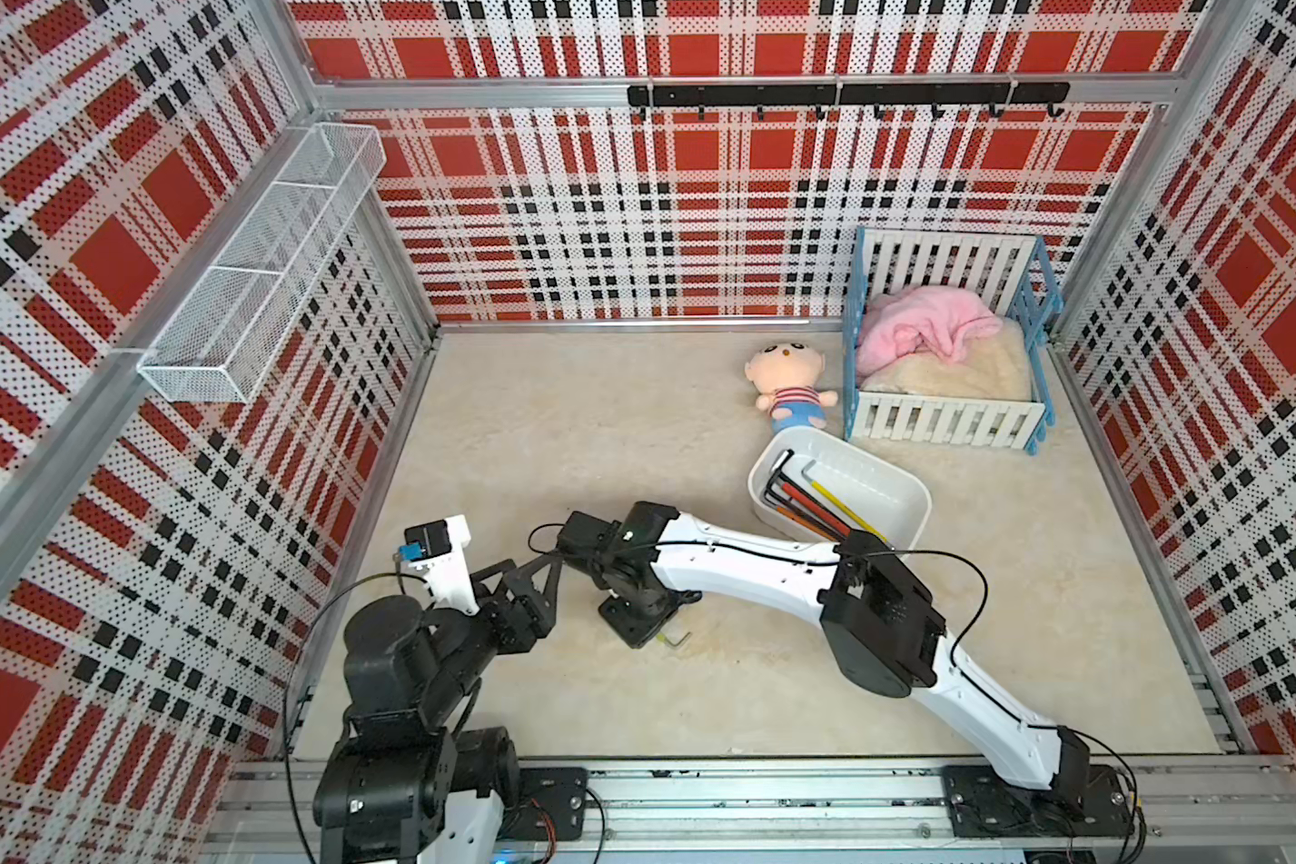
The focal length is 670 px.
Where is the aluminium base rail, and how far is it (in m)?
(588, 839), 0.738 m
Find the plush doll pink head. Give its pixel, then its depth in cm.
(787, 375), 106.1 cm
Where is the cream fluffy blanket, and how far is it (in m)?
(998, 368), 1.059 m
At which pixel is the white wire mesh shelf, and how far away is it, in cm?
(217, 346), 69.5 cm
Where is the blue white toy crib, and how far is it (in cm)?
(946, 334), 101.5 cm
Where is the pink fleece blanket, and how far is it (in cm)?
(899, 319), 100.8 cm
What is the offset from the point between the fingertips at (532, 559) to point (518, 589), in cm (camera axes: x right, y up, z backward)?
1.1, -0.5, 9.0
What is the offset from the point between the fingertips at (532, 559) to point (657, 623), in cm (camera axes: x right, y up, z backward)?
12.5, -10.0, -8.9
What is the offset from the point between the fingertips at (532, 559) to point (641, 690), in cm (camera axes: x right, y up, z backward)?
10.1, -19.7, -12.8
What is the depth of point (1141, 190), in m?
1.01
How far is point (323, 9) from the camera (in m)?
0.84
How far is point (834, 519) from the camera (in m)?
0.97
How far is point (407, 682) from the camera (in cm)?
50.6
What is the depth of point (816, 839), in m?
0.73
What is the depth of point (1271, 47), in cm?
80.0
